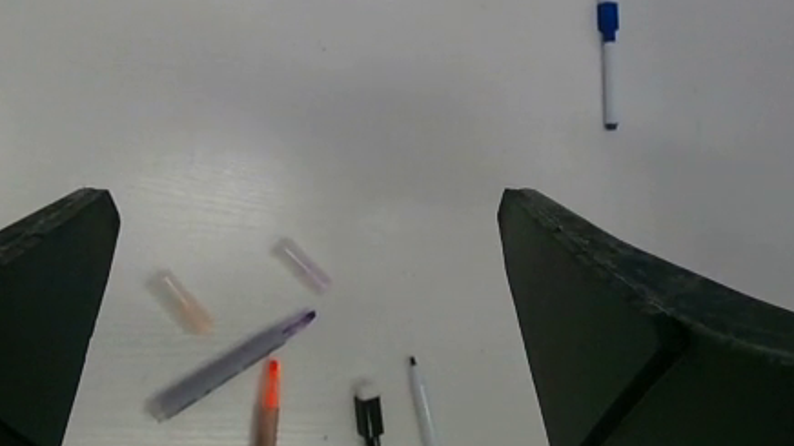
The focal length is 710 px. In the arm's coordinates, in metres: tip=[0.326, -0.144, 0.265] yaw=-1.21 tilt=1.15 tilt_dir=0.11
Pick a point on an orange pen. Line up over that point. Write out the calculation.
Orange pen: pixel (264, 435)
Going straight down, the gripper lands at: (82, 239)
Offset right in the picture ≈ 0.105 m
Offset up in the picture ≈ -0.108 m
Picture right, in the arm's axes = (cos(yaw), sin(yaw)) = (cos(-1.21), sin(-1.21)) = (0.353, -0.936)
Picture up, in the arm's axes = (-sin(yaw), cos(yaw)) = (0.936, 0.353)
Move = offset right × picture right + offset up × picture up = 0.105 × (0.353, -0.936) + (-0.108) × (0.936, 0.353) = (-0.064, -0.136) m
Goal = tip + move = (0.326, -0.144) + (-0.064, -0.136) = (0.262, -0.280) m
Distance to move = √((-0.064)² + (-0.136)²) = 0.150 m
Lined up to begin with (within 0.02 m)? 0.150 ≥ 0.02, so no
